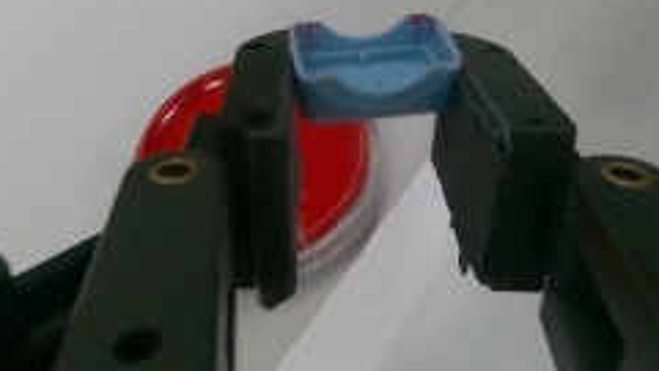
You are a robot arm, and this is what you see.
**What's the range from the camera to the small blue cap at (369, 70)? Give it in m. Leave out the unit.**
0.085

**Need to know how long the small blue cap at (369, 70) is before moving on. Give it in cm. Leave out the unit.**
2.3

